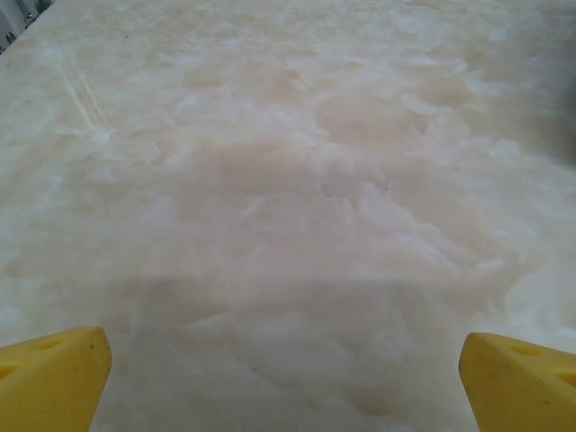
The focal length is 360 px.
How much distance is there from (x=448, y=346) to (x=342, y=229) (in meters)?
0.07

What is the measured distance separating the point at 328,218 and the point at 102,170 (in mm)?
136

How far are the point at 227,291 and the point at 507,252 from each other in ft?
0.44

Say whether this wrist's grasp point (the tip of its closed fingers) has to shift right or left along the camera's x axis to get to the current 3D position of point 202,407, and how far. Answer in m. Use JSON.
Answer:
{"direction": "left", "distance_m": 0.031}

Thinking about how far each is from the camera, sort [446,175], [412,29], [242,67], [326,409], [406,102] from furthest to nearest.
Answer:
[412,29]
[242,67]
[406,102]
[446,175]
[326,409]

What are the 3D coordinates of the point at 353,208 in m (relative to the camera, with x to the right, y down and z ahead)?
(0.037, -0.006, 0.186)

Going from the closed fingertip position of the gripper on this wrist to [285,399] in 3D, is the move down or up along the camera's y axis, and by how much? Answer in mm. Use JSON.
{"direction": "down", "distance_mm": 34}

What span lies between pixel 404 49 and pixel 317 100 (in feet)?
0.32

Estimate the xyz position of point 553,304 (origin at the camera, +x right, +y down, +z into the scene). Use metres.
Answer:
(0.117, 0.037, 0.151)

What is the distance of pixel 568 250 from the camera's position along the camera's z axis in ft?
0.55

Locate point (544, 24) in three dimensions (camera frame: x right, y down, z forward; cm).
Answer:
(22.0, -16.2, 29.3)

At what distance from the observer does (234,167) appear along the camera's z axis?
0.21m

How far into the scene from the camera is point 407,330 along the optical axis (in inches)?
5.76

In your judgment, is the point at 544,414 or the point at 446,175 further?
the point at 446,175

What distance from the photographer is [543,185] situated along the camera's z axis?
19.0 centimetres

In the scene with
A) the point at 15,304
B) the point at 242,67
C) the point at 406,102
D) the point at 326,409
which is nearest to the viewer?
the point at 326,409

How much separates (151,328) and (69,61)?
249 mm

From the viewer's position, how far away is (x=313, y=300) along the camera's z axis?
0.511ft

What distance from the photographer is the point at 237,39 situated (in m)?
0.30

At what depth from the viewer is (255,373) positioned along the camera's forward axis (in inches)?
5.44

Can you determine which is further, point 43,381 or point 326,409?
point 326,409

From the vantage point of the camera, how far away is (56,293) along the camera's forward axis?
16.1 centimetres

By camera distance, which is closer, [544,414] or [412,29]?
[544,414]

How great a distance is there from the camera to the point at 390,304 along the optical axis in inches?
6.04

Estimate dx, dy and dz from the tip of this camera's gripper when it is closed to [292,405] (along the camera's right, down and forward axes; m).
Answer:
(0.003, 0.035, 0.037)

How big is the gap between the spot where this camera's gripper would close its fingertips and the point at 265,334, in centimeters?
5.6

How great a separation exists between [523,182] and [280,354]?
6.33 inches
